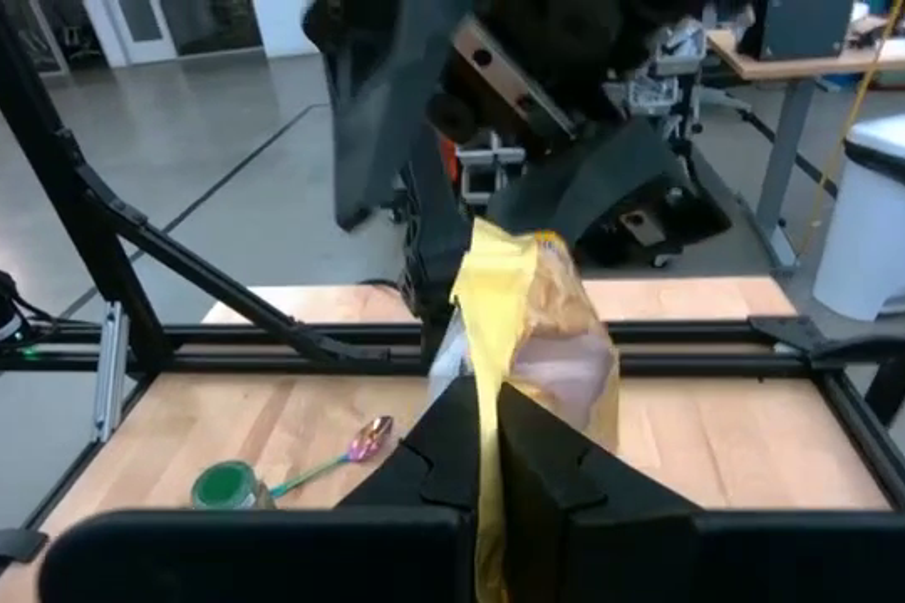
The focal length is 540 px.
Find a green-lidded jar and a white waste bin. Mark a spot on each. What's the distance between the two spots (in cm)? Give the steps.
Green-lidded jar: at (228, 486), depth ≈ 37.8 cm
White waste bin: at (887, 267), depth ≈ 172.0 cm
Gap across the image ≈ 164.8 cm
Depth gap = 172.0 − 37.8 = 134.2 cm
Straight-line distance = √(gap across the image² + depth gap²) = √(164.8² + 134.2²) = 212.5 cm
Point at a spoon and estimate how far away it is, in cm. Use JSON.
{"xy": [371, 438], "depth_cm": 52.6}
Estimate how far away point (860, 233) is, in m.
1.718
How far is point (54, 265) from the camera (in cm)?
278.6
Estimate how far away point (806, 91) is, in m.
2.015
